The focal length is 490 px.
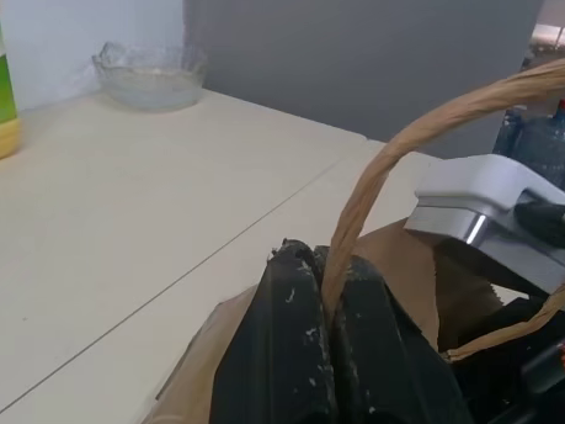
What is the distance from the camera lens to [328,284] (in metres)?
0.074

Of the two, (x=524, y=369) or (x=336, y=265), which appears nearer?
(x=336, y=265)

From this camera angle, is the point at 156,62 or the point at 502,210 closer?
the point at 502,210

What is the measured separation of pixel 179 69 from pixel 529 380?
74.1 cm

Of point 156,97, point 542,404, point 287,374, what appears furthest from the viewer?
point 156,97

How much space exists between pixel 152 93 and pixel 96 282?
1.236ft

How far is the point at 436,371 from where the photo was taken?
6.3 centimetres

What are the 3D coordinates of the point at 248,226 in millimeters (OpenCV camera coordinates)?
(-31, 13, 447)

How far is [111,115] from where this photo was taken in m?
0.661

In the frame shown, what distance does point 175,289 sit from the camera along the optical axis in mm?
361

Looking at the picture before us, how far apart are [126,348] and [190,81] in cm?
48.8

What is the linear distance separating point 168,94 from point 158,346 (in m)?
0.453

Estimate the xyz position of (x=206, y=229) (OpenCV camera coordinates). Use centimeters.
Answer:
(-6.8, 1.6, 43.4)

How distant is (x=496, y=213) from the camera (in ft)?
0.405

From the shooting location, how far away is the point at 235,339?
0.229ft

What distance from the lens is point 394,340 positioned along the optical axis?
65 millimetres

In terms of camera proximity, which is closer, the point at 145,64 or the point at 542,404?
the point at 542,404

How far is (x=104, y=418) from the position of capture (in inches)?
10.33

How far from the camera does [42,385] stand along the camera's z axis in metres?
0.276

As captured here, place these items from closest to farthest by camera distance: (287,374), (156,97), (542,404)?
(287,374), (542,404), (156,97)

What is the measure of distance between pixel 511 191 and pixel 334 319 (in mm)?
76

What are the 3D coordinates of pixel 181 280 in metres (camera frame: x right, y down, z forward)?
(-0.077, 0.052, 0.371)

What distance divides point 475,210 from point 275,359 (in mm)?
83
